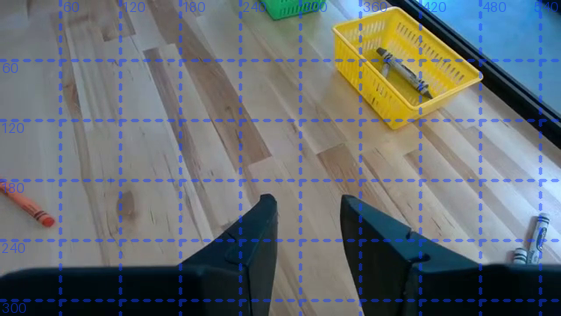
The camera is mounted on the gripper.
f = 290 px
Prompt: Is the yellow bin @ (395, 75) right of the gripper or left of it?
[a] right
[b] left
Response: a

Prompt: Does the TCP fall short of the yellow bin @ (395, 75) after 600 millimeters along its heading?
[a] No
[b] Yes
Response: a

